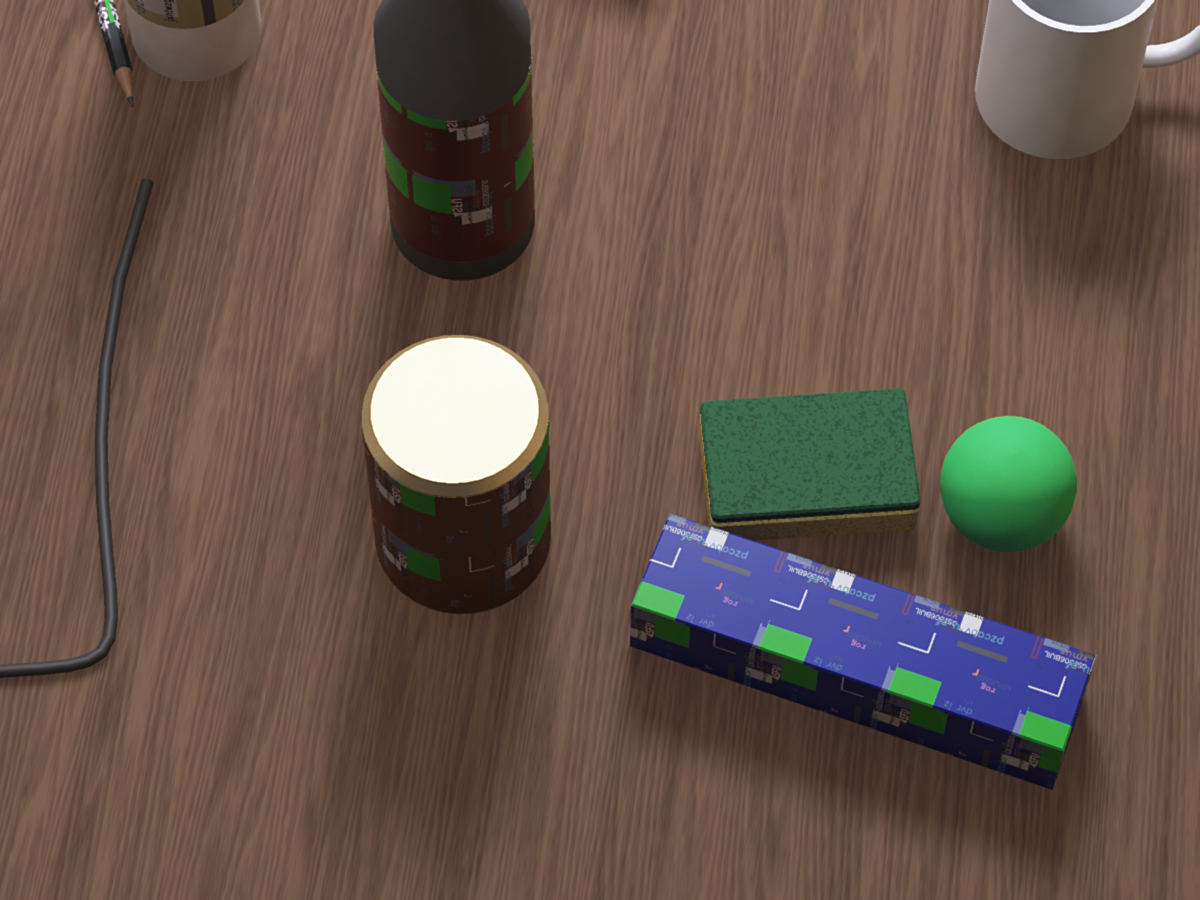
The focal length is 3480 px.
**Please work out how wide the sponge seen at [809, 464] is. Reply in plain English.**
In reality, the sponge seen at [809, 464] is 0.2ft wide.

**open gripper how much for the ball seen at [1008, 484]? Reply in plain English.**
The width across the ball seen at [1008, 484] works out to 0.2ft.

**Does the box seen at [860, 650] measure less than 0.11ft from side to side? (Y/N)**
N

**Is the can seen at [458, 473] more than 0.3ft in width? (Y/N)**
N

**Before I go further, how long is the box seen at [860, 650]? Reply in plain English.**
The true length of the box seen at [860, 650], not its pixel size, is 0.6ft.

